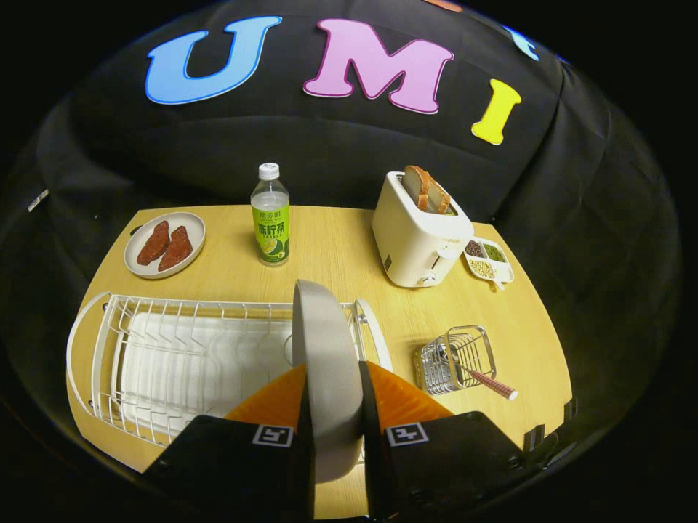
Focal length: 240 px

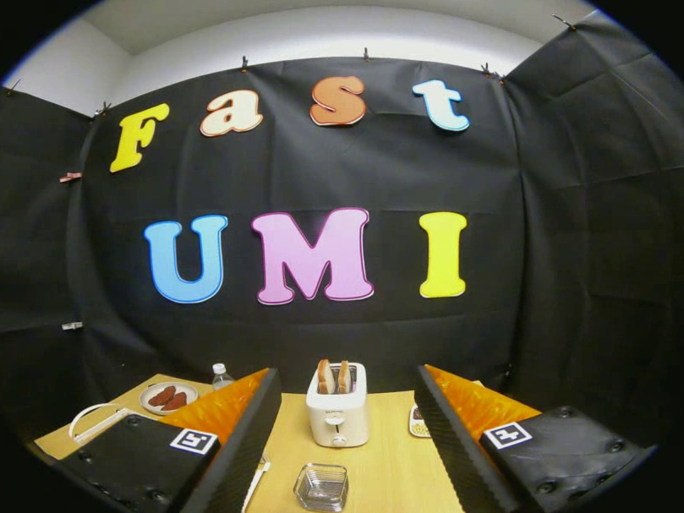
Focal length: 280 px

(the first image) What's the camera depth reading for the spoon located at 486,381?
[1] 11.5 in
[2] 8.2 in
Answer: 2
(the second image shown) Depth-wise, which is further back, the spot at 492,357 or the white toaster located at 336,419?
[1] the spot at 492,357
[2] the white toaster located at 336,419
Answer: 1
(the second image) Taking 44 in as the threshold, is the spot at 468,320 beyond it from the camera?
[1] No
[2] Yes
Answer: 1
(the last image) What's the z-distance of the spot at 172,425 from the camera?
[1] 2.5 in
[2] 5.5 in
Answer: 1
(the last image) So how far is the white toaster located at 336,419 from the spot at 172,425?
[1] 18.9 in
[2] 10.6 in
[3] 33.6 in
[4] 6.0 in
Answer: 1
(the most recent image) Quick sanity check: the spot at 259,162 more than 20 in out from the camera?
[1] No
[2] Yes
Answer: 2
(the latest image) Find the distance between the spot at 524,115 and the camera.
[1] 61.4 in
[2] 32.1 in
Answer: 2
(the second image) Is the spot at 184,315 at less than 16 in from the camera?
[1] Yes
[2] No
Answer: 2
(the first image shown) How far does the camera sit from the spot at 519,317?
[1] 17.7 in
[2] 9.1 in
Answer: 1
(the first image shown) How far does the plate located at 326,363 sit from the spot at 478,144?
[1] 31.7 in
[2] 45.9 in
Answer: 1
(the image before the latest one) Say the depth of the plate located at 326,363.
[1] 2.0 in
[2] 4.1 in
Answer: 2
